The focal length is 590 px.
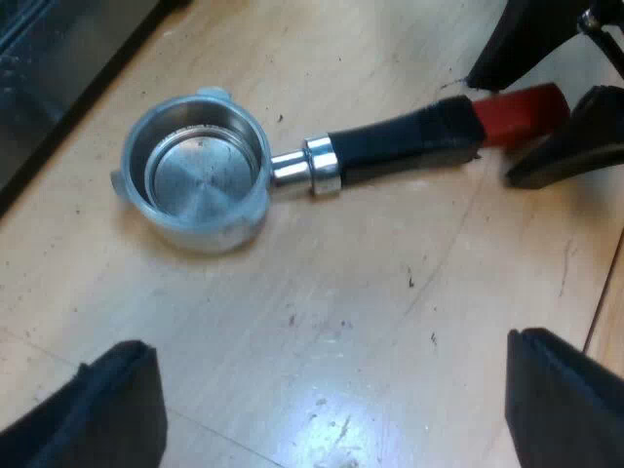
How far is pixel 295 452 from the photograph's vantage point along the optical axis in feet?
0.780

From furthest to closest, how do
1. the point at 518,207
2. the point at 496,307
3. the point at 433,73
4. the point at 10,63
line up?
the point at 433,73 > the point at 518,207 > the point at 496,307 > the point at 10,63

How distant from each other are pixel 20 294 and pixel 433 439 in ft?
0.600

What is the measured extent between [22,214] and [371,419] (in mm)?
178

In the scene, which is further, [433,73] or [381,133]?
[433,73]

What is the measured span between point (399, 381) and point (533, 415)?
14.8 centimetres

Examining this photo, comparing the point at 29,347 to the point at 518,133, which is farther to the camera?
the point at 518,133

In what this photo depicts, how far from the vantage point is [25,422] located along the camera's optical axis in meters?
0.086

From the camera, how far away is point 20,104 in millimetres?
237

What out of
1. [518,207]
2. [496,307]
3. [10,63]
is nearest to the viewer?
[10,63]

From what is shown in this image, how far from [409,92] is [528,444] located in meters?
0.238

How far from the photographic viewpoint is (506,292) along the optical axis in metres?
0.275

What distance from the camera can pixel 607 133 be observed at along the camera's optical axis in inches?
9.37

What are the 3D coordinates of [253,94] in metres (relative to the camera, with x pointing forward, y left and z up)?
(0.306, 0.034, 0.080)

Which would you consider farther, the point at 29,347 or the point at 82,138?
the point at 82,138

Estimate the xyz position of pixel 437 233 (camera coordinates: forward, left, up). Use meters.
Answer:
(0.284, -0.056, 0.007)

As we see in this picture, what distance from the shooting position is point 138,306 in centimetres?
25.5

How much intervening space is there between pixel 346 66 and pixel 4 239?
188mm

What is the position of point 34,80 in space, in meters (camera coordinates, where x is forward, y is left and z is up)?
(0.240, 0.115, 0.068)

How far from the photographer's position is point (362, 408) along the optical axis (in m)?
0.247

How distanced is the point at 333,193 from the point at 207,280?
74mm

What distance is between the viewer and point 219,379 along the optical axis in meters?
0.246

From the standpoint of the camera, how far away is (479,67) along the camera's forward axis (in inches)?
12.07
